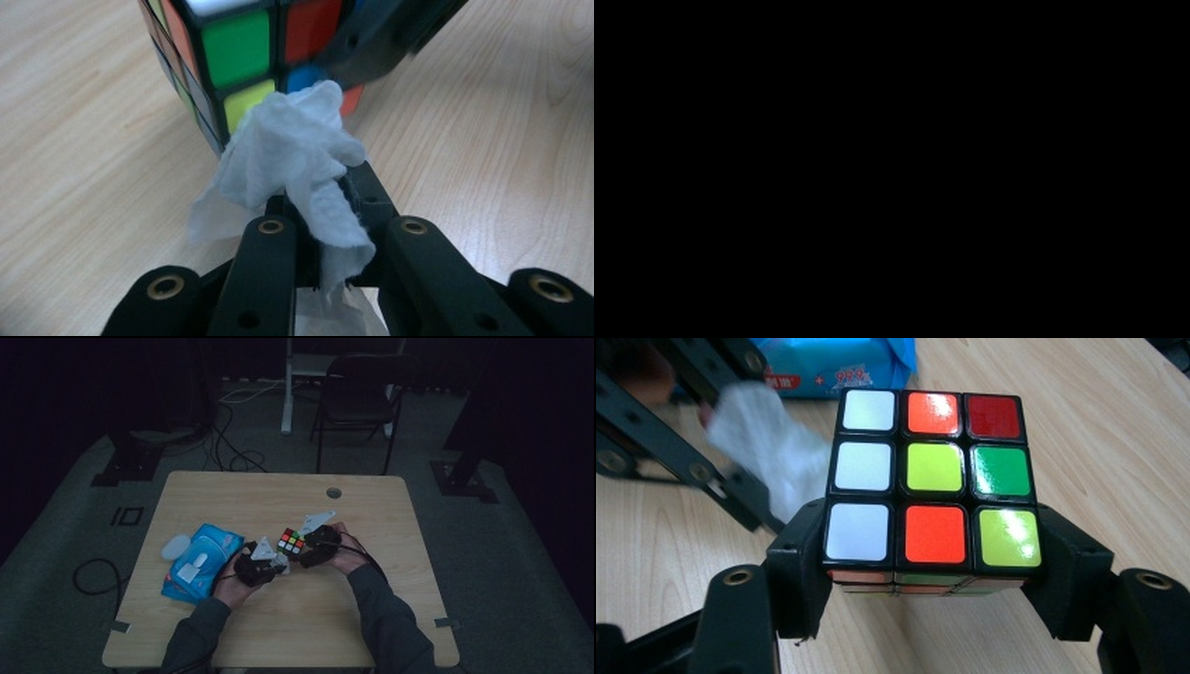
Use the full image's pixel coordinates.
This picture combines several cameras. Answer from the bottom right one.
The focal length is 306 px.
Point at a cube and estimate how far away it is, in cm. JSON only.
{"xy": [933, 506], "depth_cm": 7.0}
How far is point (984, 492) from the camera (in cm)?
7.3
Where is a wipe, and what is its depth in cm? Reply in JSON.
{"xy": [764, 450], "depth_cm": 11.0}
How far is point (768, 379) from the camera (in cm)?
21.8
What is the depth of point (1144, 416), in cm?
27.4
